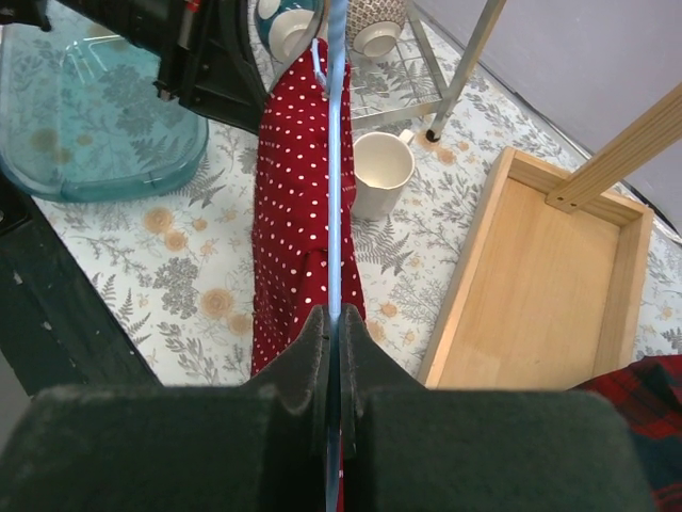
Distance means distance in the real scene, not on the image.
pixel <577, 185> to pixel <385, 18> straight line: 36.3 cm
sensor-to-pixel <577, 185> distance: 59.0 cm
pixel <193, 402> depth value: 3.3 cm
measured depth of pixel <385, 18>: 59.7 cm
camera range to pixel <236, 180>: 60.8 cm
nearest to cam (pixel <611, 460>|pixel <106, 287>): pixel <611, 460>
